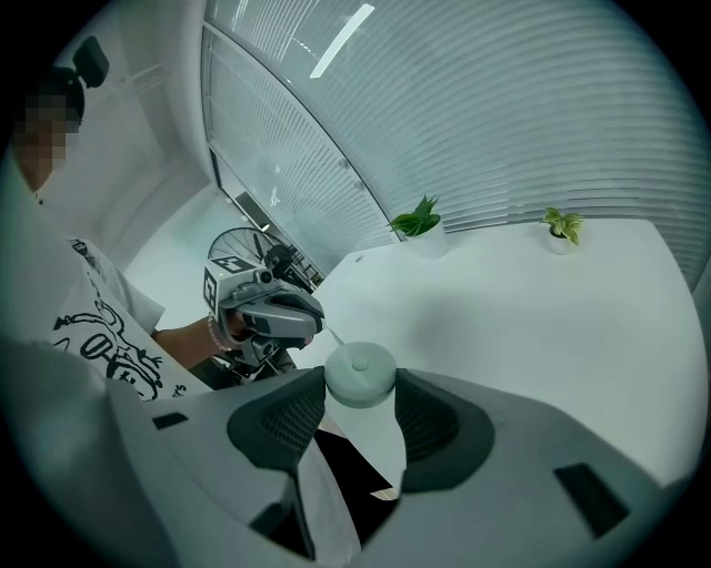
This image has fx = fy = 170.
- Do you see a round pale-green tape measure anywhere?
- Yep.
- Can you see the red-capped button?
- Nope.
